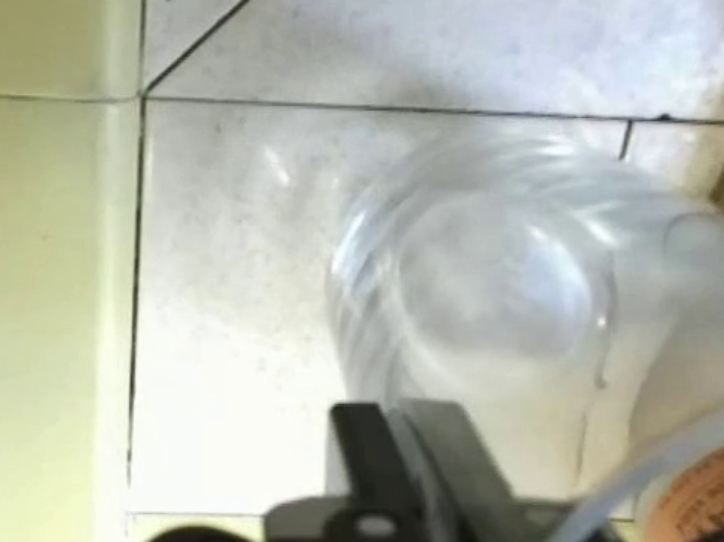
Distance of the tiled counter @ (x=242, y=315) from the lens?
Approximately 26.4 centimetres
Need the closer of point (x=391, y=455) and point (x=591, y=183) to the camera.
Point (x=391, y=455)
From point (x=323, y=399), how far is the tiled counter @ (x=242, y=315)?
Approximately 3.2 centimetres
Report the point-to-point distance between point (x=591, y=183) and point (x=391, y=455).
Approximately 11.7 centimetres
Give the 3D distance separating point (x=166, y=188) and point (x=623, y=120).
Approximately 10.1 centimetres
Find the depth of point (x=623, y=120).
Approximately 26.2 centimetres
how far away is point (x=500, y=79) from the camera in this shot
Approximately 25.2 centimetres
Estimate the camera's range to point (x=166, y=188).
Approximately 24.8 centimetres
